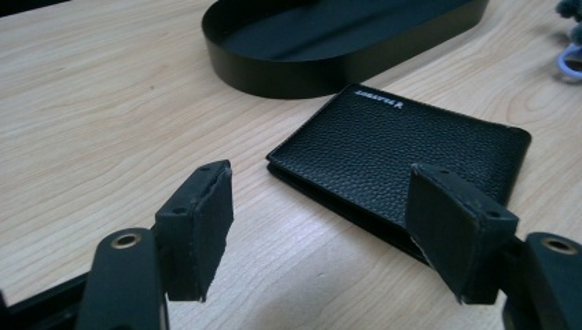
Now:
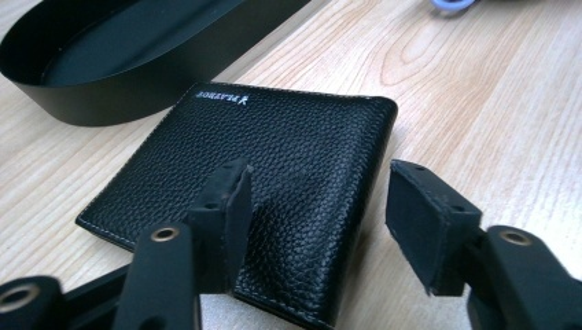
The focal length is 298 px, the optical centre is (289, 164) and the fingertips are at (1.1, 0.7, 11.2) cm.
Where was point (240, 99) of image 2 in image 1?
[396, 104]
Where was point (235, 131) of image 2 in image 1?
[395, 125]
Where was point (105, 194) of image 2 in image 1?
[288, 144]
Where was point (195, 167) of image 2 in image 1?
[365, 142]
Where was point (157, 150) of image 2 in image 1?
[329, 124]
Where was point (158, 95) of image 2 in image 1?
[312, 85]
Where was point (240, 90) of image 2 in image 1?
[394, 97]
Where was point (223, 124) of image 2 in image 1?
[384, 118]
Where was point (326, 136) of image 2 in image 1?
[473, 146]
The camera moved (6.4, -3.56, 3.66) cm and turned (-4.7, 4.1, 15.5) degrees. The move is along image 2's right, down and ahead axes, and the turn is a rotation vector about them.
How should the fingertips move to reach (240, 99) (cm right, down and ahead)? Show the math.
Same point in image 1: (396, 104)
Lens distortion: small
With the camera's turn undone = (396, 104) rotated by (4.7, -4.1, -15.5) degrees = (352, 56)
Shift in x = 352 - 240 = 112 px
Pixels from centre = 352 - 289 = 63 px
Depth = (focal length × move right - pixels from centre × move ahead) / shift = (298 × 6.4 - 63 × 3.66) / 112 = (1907.2 - 230.58) / 112 = 1676.62 / 112 = 15.0 cm
Right of the camera = (x - centre x) × depth / focal length = (240 - 289) × 15.0 / 298 = -2.5 cm
Down from the camera = (y - centre y) × depth / focal length = (99 - 164) × 15.0 / 298 = -3.3 cm
From the fingertips = (right, down, depth) - fingertips = (-2.5, -3.3, 15.0) - (1.1, 0.7, 11.2) = (-3.6, -4.0, 3.8) cm
If I closed now, would that point be between the fingertips? no
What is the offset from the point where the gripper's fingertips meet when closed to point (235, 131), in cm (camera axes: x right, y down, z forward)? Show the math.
Same point in image 1: (395, 125)
Lens distortion: small
With the camera's turn undone = (395, 125) rotated by (4.7, -4.1, -15.5) degrees = (356, 77)
Shift in x = 356 - 235 = 121 px
Pixels from centre = 356 - 289 = 67 px
Depth = (focal length × move right - pixels from centre × move ahead) / shift = (298 × 6.4 - 67 × 3.66) / 121 = (1907.2 - 245.22) / 121 = 1661.98 / 121 = 13.7 cm
Right of the camera = (x - centre x) × depth / focal length = (235 - 289) × 13.7 / 298 = -2.5 cm
Down from the camera = (y - centre y) × depth / focal length = (131 - 164) × 13.7 / 298 = -1.5 cm
From the fingertips = (right, down, depth) - fingertips = (-2.5, -1.5, 13.7) - (1.1, 0.7, 11.2) = (-3.6, -2.2, 2.5) cm
If I closed now, would that point be between the fingertips? no
